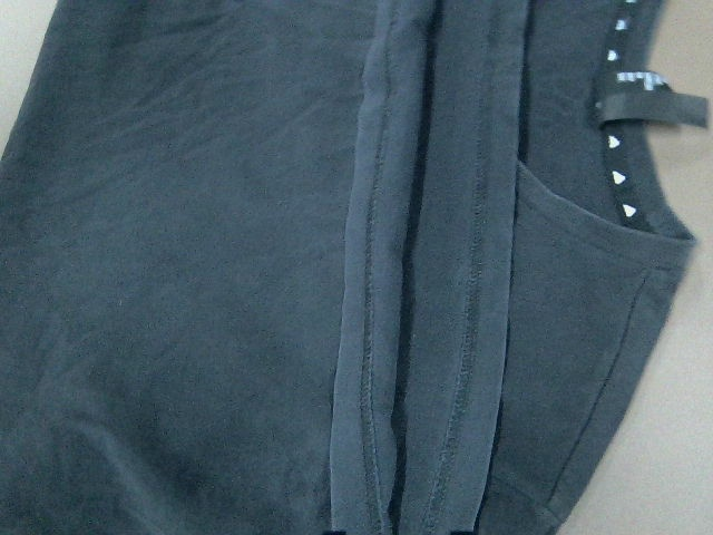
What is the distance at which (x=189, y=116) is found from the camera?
0.315 m

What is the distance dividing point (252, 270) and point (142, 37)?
179mm

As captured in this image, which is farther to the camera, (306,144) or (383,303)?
(306,144)

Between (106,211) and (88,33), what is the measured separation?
0.388ft

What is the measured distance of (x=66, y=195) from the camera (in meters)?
0.302

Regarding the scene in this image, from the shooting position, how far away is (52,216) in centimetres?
29.7

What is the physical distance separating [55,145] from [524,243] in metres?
0.278

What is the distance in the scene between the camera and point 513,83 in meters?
0.282

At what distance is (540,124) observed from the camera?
0.923 ft

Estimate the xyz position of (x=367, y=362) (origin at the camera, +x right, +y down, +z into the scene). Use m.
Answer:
(0.004, 0.046, 0.244)

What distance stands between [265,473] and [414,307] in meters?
0.105

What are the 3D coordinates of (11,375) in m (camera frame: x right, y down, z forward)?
(-0.179, 0.056, 0.265)

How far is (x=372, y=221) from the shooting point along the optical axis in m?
0.264

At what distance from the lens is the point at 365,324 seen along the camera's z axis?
0.820 ft

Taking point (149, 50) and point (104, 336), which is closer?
point (104, 336)

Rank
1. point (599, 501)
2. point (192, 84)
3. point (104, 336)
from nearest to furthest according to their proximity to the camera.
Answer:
point (599, 501) → point (104, 336) → point (192, 84)

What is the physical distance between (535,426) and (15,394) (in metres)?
0.257

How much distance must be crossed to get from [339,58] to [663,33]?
0.598ft

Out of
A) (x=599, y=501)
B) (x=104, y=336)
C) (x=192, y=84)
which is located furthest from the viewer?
(x=192, y=84)

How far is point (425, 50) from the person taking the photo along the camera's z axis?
29.3 centimetres

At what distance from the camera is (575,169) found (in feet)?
0.890

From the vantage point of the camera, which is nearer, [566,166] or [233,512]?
[233,512]

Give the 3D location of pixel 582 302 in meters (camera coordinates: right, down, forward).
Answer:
(0.108, 0.018, 0.249)
